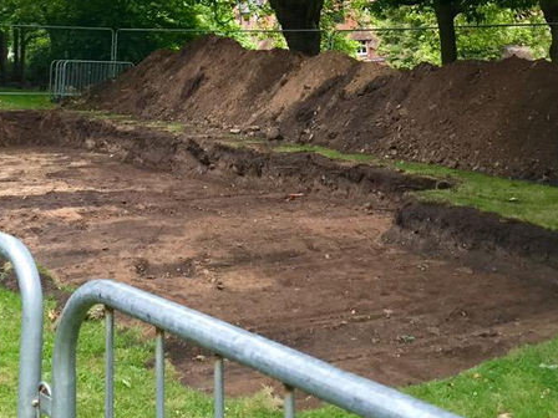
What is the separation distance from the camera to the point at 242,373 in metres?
5.88

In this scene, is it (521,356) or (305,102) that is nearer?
(521,356)

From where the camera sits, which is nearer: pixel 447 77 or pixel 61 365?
pixel 61 365

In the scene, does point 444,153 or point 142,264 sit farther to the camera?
point 444,153

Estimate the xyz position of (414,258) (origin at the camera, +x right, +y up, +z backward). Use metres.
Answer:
(1.37, -0.50, -9.53)

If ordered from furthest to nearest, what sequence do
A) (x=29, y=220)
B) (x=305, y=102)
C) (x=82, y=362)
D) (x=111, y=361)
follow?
1. (x=305, y=102)
2. (x=29, y=220)
3. (x=82, y=362)
4. (x=111, y=361)

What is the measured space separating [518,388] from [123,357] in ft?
7.93

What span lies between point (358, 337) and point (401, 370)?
0.77 m

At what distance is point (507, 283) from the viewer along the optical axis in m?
8.48

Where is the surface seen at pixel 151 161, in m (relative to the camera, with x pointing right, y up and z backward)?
(-2.26, 0.85, -16.45)

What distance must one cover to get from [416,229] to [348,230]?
0.94 metres

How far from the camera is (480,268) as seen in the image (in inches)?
357

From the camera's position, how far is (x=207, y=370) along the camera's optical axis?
19.8 ft

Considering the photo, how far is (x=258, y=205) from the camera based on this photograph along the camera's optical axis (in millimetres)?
12460

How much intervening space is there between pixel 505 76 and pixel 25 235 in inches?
296

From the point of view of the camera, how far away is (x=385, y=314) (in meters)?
7.34

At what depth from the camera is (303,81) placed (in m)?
17.4

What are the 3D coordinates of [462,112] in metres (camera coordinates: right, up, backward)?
(2.70, 1.42, -13.85)

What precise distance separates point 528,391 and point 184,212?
280 inches

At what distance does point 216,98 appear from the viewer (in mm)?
18946

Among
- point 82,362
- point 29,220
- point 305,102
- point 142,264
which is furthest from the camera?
point 305,102

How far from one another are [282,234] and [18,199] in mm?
4052

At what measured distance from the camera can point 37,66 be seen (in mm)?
26314
